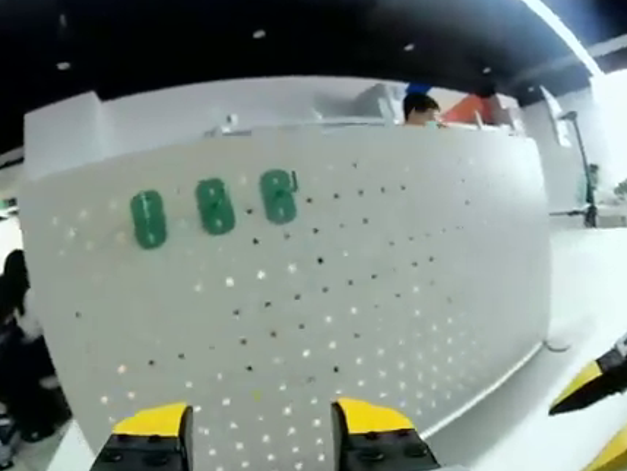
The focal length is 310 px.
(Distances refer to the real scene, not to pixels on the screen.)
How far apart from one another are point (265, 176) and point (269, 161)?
0.013m

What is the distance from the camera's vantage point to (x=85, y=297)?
0.612 ft

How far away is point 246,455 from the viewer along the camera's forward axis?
0.765 feet

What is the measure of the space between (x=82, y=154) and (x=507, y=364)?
2899 mm

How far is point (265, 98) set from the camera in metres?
2.697

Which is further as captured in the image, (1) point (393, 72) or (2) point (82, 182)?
(1) point (393, 72)

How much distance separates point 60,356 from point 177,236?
0.144 metres

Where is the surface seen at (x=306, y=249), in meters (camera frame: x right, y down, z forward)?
(-0.006, 0.011, 0.258)

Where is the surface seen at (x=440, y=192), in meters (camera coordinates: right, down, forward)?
(0.142, -0.049, 0.323)

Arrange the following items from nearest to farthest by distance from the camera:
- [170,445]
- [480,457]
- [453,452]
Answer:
[170,445]
[480,457]
[453,452]

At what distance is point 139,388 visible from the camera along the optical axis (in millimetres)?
200

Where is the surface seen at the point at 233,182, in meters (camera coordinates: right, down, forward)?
(-0.062, -0.042, 0.235)

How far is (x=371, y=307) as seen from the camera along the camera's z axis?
284 millimetres

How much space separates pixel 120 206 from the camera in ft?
0.655

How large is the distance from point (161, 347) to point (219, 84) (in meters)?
2.892

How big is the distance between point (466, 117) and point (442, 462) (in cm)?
440.7

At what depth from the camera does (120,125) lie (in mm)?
2239

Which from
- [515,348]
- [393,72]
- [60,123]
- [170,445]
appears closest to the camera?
[170,445]

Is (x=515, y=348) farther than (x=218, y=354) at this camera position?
Yes

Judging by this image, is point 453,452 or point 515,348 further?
point 515,348

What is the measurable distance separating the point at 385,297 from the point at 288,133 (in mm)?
173

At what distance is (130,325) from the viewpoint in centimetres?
20.0

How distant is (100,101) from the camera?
2.184 meters
